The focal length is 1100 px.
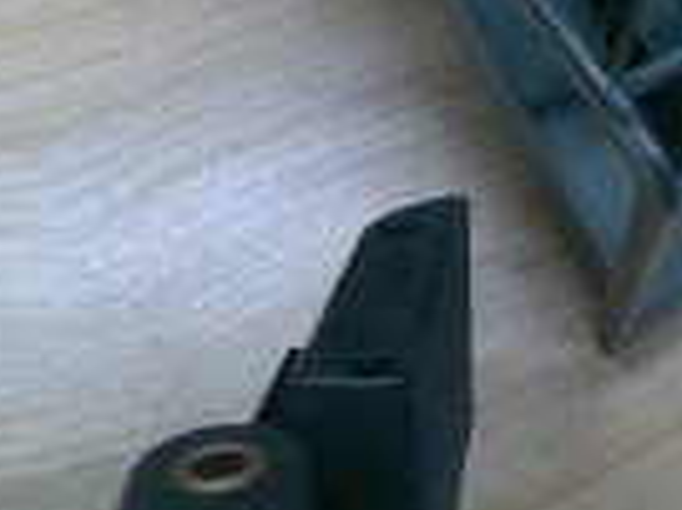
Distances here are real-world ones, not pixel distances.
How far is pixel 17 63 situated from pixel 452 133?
0.212 ft

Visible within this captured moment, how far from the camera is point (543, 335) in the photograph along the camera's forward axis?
0.498 feet

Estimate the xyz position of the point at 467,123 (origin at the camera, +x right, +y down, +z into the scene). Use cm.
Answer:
(1.9, -1.9, 16.2)

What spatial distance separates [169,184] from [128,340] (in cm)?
2.3

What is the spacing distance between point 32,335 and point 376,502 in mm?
94

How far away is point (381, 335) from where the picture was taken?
0.08m

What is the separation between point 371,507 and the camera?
0.251 feet

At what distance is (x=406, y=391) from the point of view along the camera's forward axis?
0.07 meters

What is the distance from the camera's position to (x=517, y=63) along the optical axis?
135mm

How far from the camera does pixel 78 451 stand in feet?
0.51

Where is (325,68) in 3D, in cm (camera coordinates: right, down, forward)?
(-0.2, -2.8, 16.7)

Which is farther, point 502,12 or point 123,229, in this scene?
point 123,229

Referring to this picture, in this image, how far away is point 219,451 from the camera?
0.241 ft

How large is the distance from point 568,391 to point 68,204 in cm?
7.5

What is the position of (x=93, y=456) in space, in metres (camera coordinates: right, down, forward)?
(-0.032, 0.027, 0.154)

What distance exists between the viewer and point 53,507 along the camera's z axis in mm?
152

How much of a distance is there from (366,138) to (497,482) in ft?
0.17

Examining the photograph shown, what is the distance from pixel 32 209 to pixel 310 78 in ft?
0.14

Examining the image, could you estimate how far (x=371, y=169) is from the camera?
161mm
